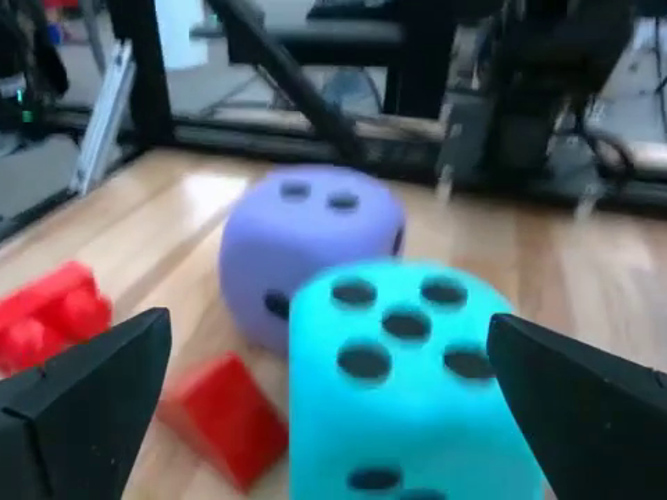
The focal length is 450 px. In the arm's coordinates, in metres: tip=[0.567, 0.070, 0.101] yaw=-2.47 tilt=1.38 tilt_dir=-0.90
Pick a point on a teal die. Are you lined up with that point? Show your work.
Teal die: pixel (405, 435)
Going straight down, the gripper lands at: (326, 435)
Gap right in the picture ≈ 0.022 m
Gap up in the picture ≈ -0.002 m
Picture right, in the arm's axes = (cos(yaw), sin(yaw)) = (cos(-2.47), sin(-2.47)) = (-0.783, -0.622)
Picture up, in the arm's axes = (-sin(yaw), cos(yaw)) = (0.622, -0.783)
Move = gap right * picture right + gap up * picture up = 0.022 * (-0.783, -0.622) + (-0.002) * (0.622, -0.783) = (-0.018, -0.012) m
Goal = tip + move = (0.567, 0.070) + (-0.018, -0.012) = (0.549, 0.058) m
Distance to move = sqrt((-0.018)^2 + (-0.012)^2) = 0.022 m
Lined up (within 0.02 m)? 0.022 >= 0.02, so no
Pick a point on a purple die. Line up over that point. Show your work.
Purple die: pixel (314, 220)
Going straight down, the gripper lands at: (326, 435)
Gap right in the picture ≈ 0.002 m
Gap up in the picture ≈ 0.107 m
Picture right, in the arm's axes = (cos(yaw), sin(yaw)) = (cos(-2.47), sin(-2.47)) = (-0.783, -0.622)
Picture up, in the arm's axes = (-sin(yaw), cos(yaw)) = (0.622, -0.783)
Move = gap right * picture right + gap up * picture up = 0.002 * (-0.783, -0.622) + 0.107 * (0.622, -0.783) = (0.065, -0.085) m
Goal = tip + move = (0.567, 0.070) + (0.065, -0.085) = (0.632, -0.015) m
Distance to move = sqrt(0.065^2 + (-0.085)^2) = 0.107 m
Lined up before moving (within 0.02 m)? 0.107 >= 0.02, so no
